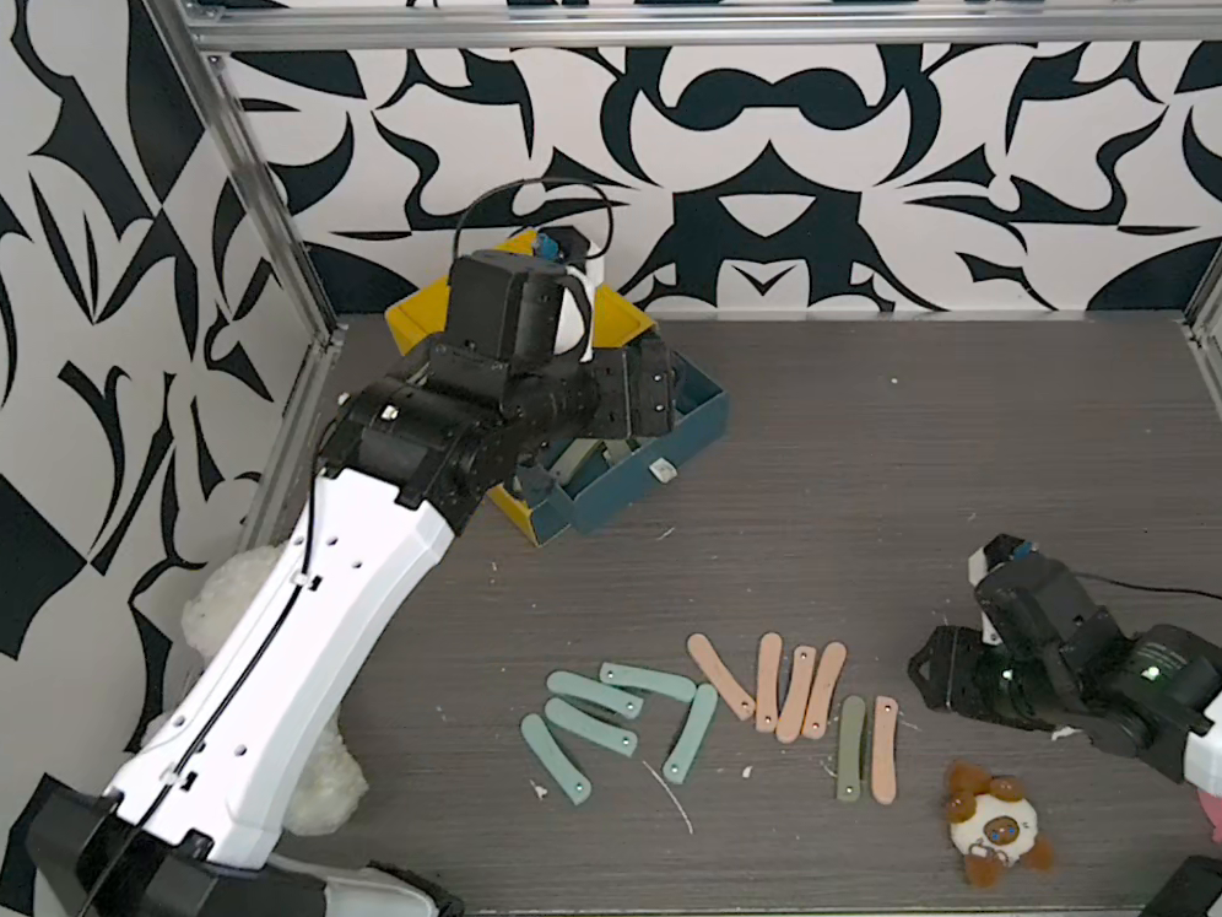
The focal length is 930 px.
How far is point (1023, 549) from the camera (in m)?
0.748
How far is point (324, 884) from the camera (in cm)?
48.8
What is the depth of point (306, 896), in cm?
45.0
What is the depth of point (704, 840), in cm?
82.8
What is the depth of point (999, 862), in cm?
78.6
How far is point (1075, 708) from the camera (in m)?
0.599
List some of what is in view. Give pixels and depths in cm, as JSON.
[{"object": "olive folding knife vertical", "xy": [849, 781], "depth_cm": 85.3}, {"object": "mint folding knife top", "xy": [679, 690], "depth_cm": 90.8}, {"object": "mint folding knife", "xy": [577, 787], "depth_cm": 84.7}, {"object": "brown white plush puppy", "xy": [993, 825], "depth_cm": 79.9}, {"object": "mint folding knife", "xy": [563, 684], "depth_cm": 90.7}, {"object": "mint folding knife", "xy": [692, 734], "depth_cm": 88.0}]
